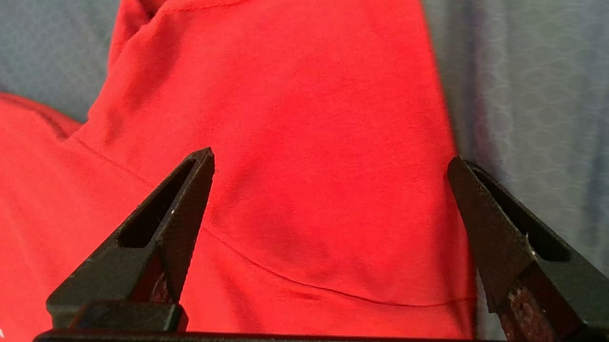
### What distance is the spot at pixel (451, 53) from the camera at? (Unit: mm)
About 117 mm

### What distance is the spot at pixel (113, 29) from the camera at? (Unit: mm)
About 161 mm

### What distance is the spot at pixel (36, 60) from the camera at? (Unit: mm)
About 180 mm

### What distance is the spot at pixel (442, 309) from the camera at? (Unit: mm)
About 111 mm

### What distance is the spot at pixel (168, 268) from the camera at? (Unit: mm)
About 76 mm

